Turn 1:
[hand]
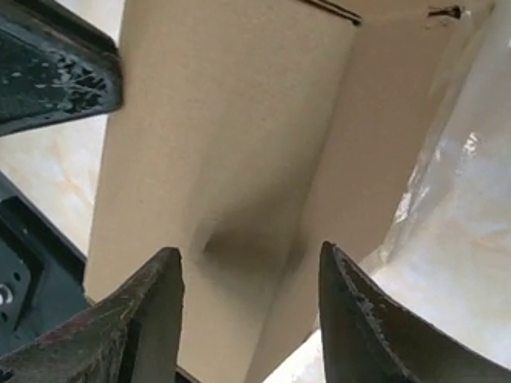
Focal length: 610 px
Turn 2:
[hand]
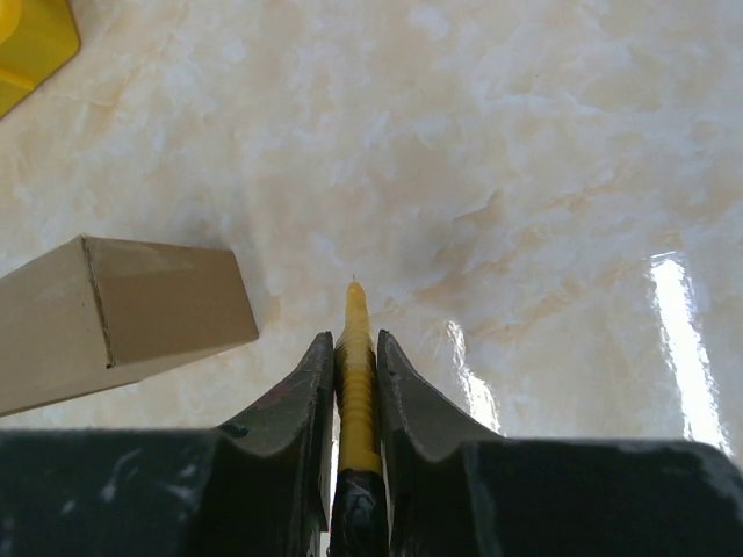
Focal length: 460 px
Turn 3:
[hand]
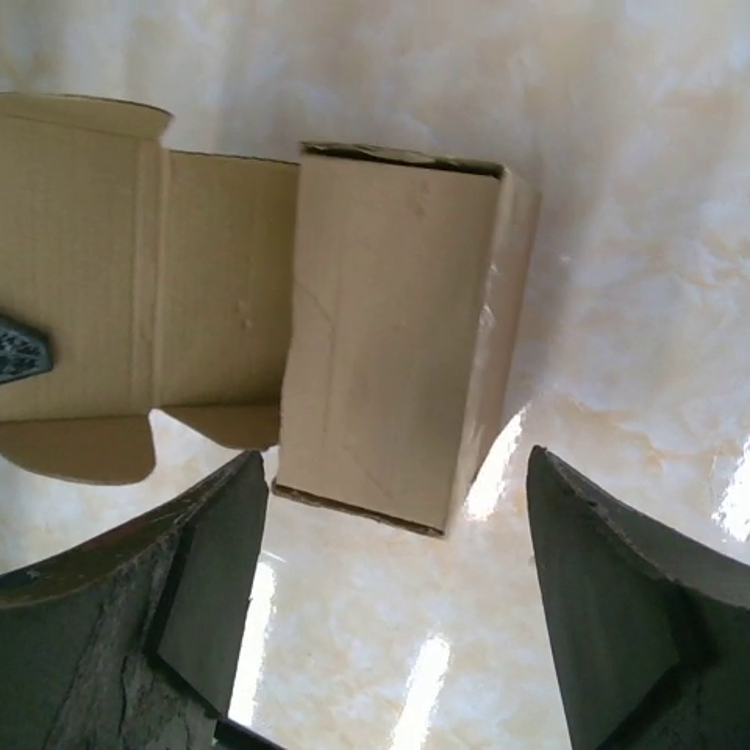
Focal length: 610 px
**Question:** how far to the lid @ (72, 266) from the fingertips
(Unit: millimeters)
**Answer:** 143

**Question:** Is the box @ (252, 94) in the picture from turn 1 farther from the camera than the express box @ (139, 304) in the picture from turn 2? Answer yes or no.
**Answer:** No

